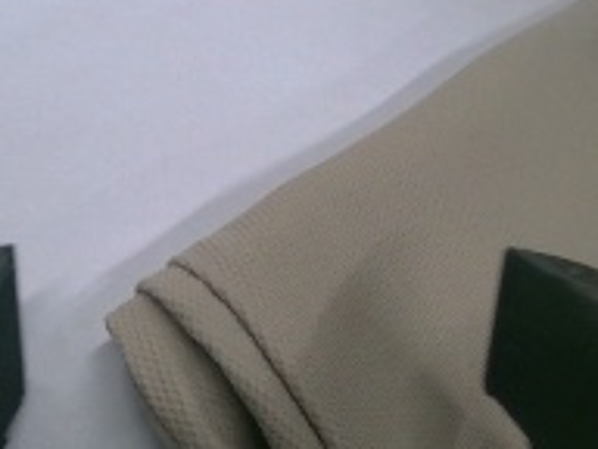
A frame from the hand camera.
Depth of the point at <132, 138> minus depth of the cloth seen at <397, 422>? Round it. Close to 1 inch.
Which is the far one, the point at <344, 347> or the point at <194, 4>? The point at <194, 4> sits farther back.
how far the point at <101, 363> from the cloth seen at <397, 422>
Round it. About 2 inches apart.
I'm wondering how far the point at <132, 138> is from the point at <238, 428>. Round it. The distance is about 3 inches.
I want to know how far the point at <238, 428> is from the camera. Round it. 4 inches from the camera.
